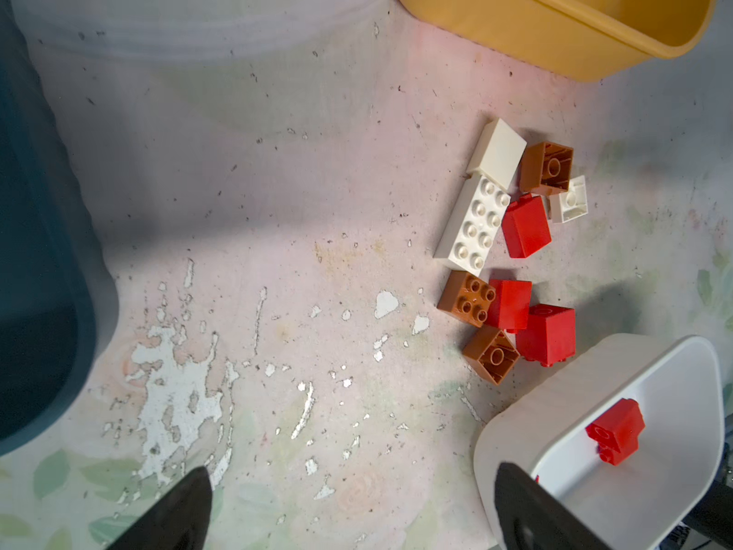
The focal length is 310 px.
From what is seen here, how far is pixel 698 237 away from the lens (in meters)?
0.376

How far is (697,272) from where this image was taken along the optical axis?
1.255ft

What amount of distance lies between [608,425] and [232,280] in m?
0.366

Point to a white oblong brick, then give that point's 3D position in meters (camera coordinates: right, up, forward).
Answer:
(470, 228), at (0.076, 0.031, 0.233)

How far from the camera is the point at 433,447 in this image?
259mm

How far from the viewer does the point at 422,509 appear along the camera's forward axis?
0.260m

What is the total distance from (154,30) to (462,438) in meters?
0.343

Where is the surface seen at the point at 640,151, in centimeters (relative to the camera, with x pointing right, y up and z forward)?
(27.0, 11.3, 32.4)

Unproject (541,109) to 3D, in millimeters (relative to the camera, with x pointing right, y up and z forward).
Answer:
(147, 129, 275)

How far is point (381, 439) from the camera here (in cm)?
24.0

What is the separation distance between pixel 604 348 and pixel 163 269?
1.255 feet

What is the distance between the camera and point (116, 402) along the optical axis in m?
0.172

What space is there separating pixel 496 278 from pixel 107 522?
1.030ft

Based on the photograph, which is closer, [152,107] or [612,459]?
[152,107]

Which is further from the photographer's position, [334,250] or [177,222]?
[334,250]

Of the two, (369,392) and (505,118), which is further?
(505,118)

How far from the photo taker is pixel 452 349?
259 mm

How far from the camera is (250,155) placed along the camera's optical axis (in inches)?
7.52
